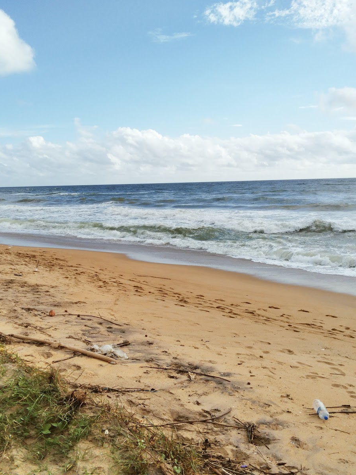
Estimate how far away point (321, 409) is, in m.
2.828
